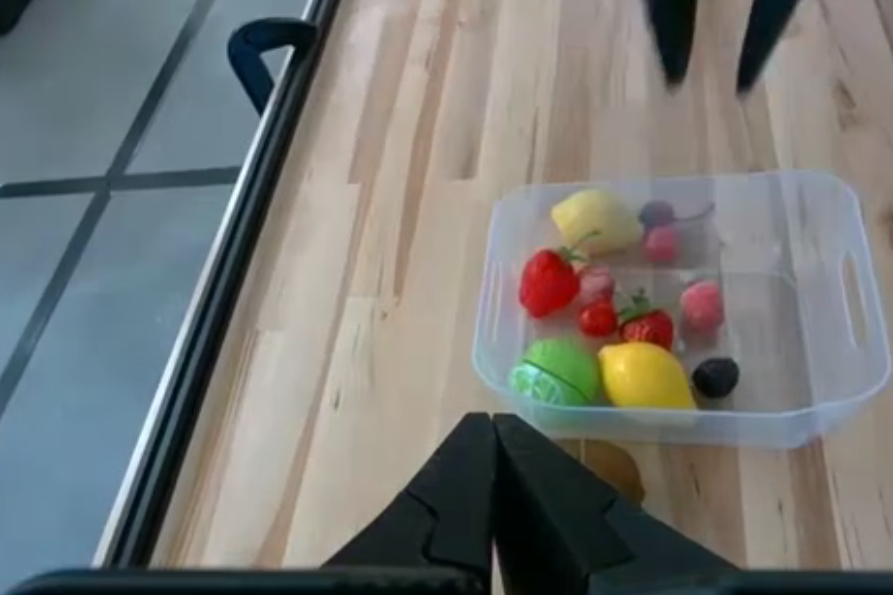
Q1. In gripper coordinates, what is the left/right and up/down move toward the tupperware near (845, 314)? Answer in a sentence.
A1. The sideways and vertical offset from the gripper's axis to the tupperware near (845, 314) is 9.1 inches to the right and 2.4 inches down.

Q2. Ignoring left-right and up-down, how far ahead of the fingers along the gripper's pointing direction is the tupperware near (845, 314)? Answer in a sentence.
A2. In the pointing direction, the distance still to close between the jaws and the tupperware near (845, 314) is 10.3 inches.

